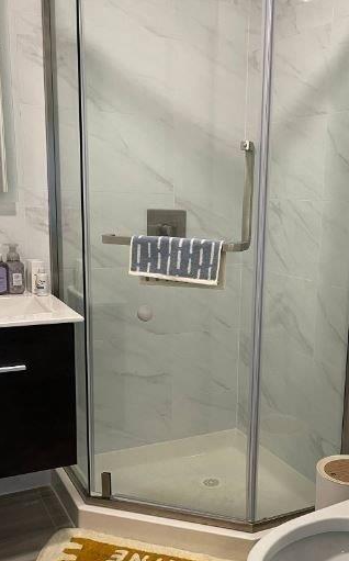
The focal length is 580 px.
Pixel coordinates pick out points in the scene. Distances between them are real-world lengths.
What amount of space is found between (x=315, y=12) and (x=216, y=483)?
68.9 inches

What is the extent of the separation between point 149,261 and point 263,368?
56 centimetres

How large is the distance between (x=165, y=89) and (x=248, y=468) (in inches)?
58.0

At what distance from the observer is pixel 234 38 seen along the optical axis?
2180 millimetres

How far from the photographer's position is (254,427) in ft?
6.91

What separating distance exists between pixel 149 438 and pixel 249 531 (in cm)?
61

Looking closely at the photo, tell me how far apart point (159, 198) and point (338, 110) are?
2.37ft

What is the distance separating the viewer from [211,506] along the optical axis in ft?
7.03

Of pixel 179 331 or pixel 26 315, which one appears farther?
pixel 179 331

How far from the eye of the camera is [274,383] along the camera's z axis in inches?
84.3

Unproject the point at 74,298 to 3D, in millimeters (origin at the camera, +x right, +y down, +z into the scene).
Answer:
(-404, 72, 2372)

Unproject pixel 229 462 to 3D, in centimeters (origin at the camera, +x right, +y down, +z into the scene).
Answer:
(22, 72, 227)

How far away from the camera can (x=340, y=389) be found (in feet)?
7.42

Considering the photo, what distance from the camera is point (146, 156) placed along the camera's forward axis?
2277 millimetres

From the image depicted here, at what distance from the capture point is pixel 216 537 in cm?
204

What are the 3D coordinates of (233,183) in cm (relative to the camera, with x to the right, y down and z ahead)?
(22, -35, 216)

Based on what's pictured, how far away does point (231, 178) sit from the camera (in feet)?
7.15

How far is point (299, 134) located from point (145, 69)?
649mm

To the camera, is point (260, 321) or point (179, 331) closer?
point (260, 321)

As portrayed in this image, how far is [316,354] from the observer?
7.34ft
